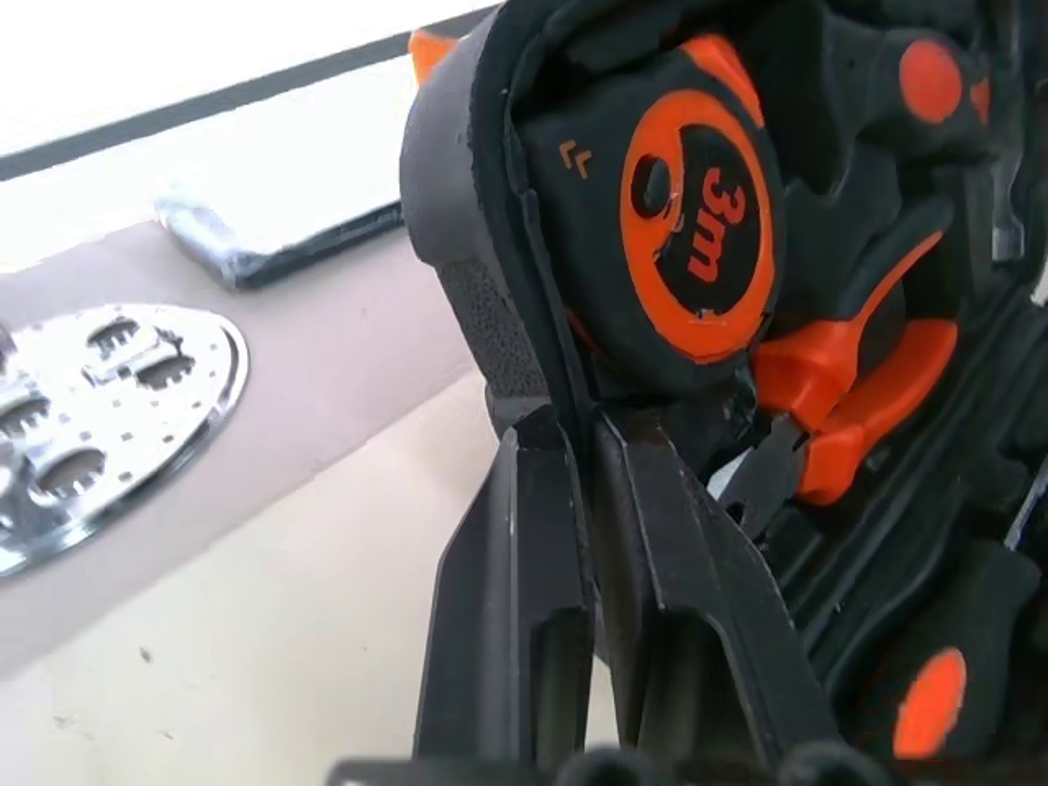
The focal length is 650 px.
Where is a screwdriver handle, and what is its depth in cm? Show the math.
Location: (934, 704)
Edge pixels: (906, 634), (1006, 679)
Size in pixels = sqrt((1006 - 906)^2 + (679 - 634)^2) = 110 px
Physical size ≈ 2.3 cm
Depth = focal length * physical size / size in pixels = 650 * 2.3 / 110 = 13.6 cm
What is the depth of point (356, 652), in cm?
17.9
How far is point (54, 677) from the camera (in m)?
0.195
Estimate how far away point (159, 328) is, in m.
0.339
